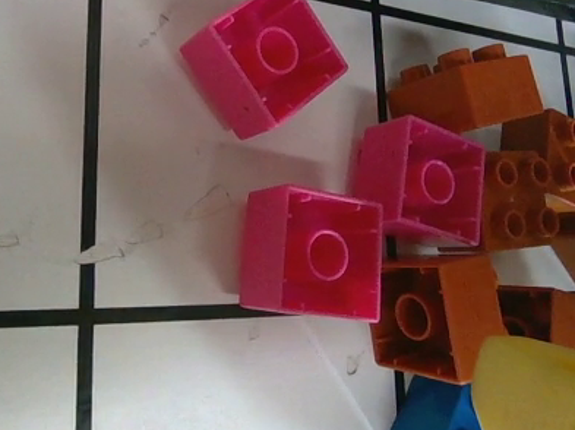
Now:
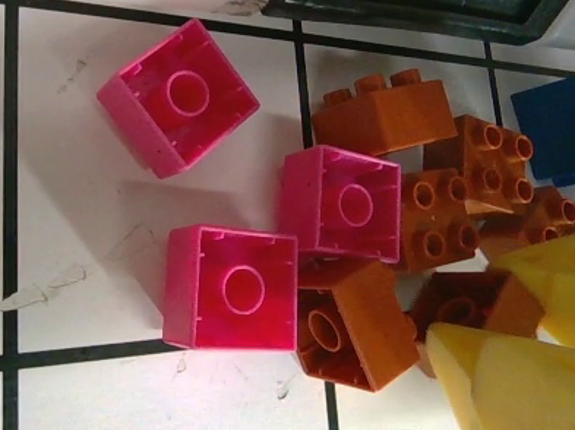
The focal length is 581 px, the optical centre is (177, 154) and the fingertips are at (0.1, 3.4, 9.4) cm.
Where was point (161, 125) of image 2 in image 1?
[252, 79]
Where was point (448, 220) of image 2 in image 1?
[529, 202]
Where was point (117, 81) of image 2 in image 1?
[209, 32]
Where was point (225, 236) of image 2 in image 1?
[312, 199]
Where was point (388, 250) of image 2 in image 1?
[468, 232]
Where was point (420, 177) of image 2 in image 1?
[502, 155]
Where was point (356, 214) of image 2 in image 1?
[438, 190]
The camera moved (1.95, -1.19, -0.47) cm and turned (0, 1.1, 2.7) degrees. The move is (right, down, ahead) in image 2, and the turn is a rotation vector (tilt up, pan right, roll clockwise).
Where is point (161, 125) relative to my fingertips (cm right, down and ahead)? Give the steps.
Match in image 1: (252, 79)
Lens distortion: small
Corrected for the turn = (252, 79) rotated by (0, -1.1, -2.7) degrees = (237, 76)
Disparity in x = 237 − 161 = 76 px
Pixels from centre = 237 − 177 = 60 px
Depth = (focal length × move right − pixels from centre × move ahead) / disparity = (581 × 1.95 − 60 × (-0.47)) / 76 = (1132.95 − (-28.2)) / 76 = 1161.15 / 76 = 15.3 cm
Right of the camera = (x − centre x) × depth / focal length = (161 − 177) × 15.3 / 581 = -0.4 cm
Down from the camera = (y − centre y) × depth / focal length = (125 − 154) × 15.3 / 581 = -0.8 cm
From the fingertips = (right, down, depth) − fingertips = (-0.4, -0.8, 15.3) − (0.1, 3.4, 9.4) = (-0.5, -4.2, 5.9) cm
Between the fingers? no
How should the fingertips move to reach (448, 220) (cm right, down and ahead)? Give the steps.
Match in image 1: (529, 202)
Lens distortion: small
Corrected for the turn = (529, 202) rotated by (0, -1.1, -2.7) degrees = (516, 185)
Disparity in x = 516 − 448 = 68 px
Pixels from centre = 516 − 177 = 339 px
Depth = (focal length × move right − pixels from centre × move ahead) / disparity = (581 × 1.95 − 339 × (-0.47)) / 68 = (1132.95 − (-159.33)) / 68 = 1292.28 / 68 = 19.0 cm
Right of the camera = (x − centre x) × depth / focal length = (448 − 177) × 19.0 / 581 = 8.9 cm
Down from the camera = (y − centre y) × depth / focal length = (220 − 154) × 19.0 / 581 = 2.2 cm
From the fingertips = (right, down, depth) − fingertips = (8.9, 2.2, 19.0) − (0.1, 3.4, 9.4) = (8.8, -1.2, 9.6) cm
Between the fingers? no
